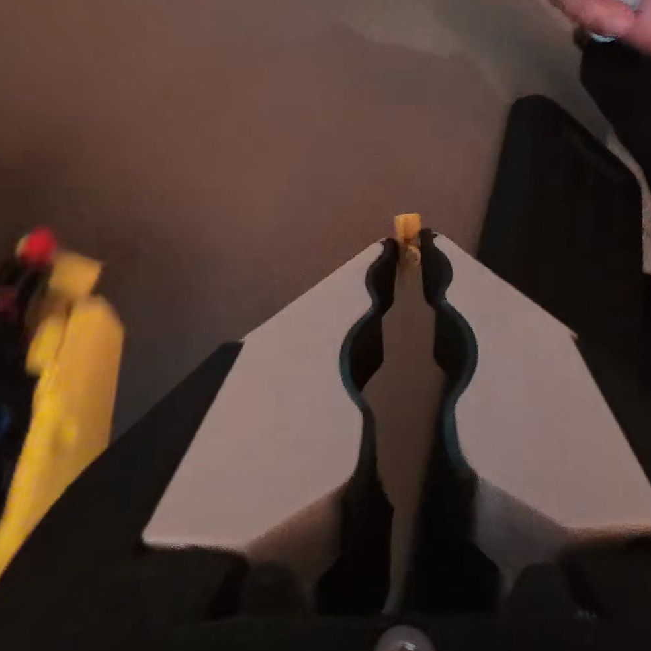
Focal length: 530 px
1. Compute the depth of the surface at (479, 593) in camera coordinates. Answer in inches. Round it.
6 inches.
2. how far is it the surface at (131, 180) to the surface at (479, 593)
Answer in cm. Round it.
16 centimetres.
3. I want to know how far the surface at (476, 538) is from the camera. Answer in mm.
74 millimetres.
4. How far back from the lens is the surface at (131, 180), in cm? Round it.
17 centimetres.
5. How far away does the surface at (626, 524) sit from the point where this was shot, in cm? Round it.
6 centimetres.
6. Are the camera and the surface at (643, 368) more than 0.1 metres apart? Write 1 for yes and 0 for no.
1
